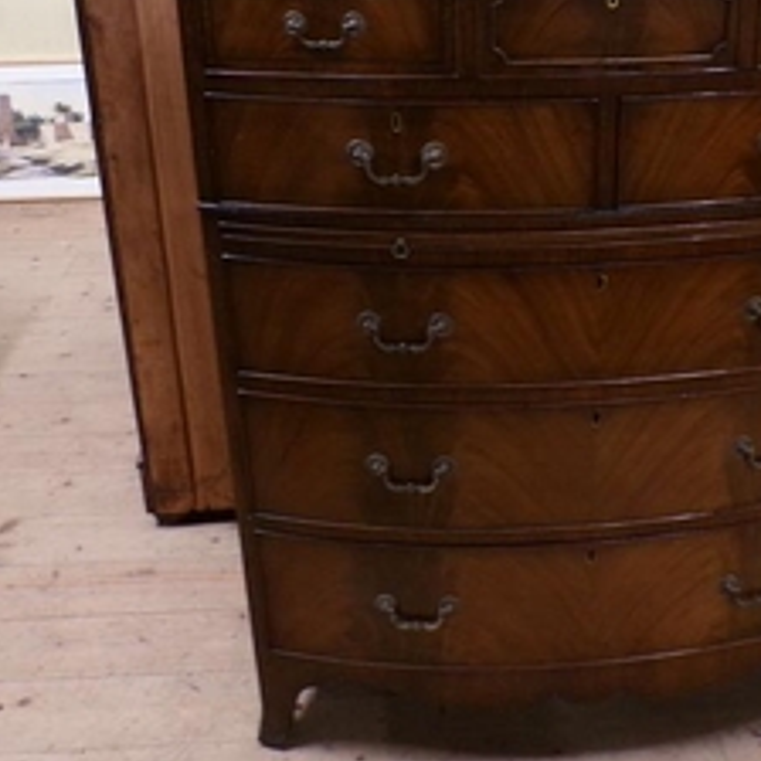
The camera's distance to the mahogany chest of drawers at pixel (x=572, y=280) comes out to 1.81 metres.
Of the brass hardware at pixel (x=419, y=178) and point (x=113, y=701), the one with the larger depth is point (x=113, y=701).
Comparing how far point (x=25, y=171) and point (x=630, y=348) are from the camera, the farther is point (x=25, y=171).
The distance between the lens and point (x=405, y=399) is 1.87 metres.
